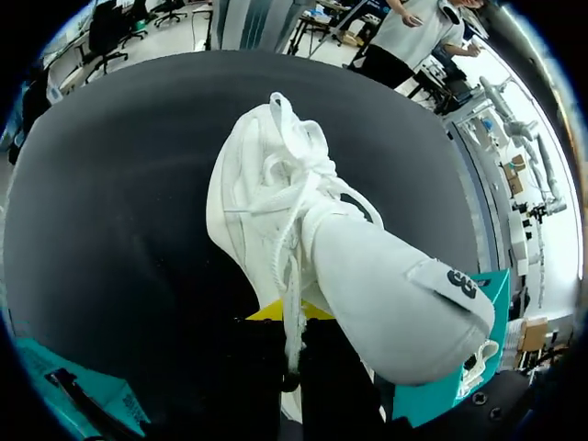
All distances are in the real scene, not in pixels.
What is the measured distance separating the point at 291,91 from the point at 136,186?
325 mm

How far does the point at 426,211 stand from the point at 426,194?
0.048 m

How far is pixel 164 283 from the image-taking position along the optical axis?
0.182m

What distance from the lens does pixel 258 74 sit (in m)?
0.313

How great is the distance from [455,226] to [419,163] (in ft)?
0.642

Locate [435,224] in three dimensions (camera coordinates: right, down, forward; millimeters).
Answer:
(318, -1, 347)

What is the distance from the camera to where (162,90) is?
24.1cm

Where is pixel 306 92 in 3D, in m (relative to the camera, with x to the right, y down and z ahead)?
(0.029, -0.275, 0.333)

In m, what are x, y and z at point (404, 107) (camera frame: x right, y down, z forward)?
(0.368, -0.384, 0.471)

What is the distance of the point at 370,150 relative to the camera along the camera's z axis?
336mm

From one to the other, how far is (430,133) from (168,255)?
76.6 cm

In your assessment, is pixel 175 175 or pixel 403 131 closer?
pixel 175 175

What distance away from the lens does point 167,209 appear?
20.4 centimetres

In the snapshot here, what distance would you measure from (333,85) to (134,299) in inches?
21.87

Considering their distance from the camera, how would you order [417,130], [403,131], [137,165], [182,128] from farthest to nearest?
[417,130] > [403,131] > [182,128] > [137,165]

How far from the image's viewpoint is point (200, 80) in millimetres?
270

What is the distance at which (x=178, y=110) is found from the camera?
24.1 cm

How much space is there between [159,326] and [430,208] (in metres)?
0.528

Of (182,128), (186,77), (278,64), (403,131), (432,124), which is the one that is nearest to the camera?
(182,128)

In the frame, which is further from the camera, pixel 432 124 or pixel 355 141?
pixel 432 124

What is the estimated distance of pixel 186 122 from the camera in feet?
0.788

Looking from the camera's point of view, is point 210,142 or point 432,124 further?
point 432,124

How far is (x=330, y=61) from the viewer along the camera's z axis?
1.831 meters
